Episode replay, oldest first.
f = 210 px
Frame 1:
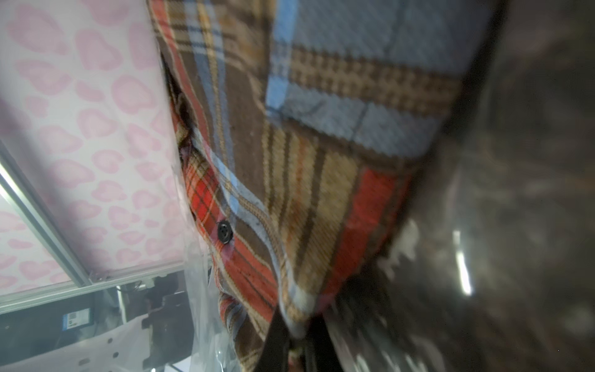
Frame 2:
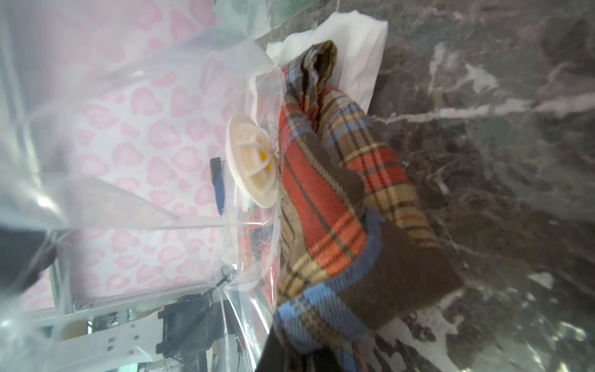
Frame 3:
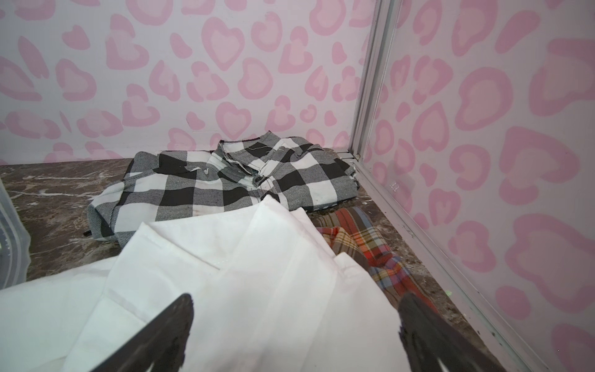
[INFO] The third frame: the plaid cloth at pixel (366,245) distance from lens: 9.5 inches.
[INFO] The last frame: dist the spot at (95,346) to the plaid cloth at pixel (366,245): 9.2 inches.
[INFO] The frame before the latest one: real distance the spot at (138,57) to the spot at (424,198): 22.8 inches.
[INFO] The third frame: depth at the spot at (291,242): 6.2 inches.
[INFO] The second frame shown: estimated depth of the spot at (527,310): 3.7 inches.
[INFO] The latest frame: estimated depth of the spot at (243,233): 7.1 inches.
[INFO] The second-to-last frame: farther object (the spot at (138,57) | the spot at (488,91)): The spot at (138,57).
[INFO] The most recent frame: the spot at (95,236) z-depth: 9.2 inches.
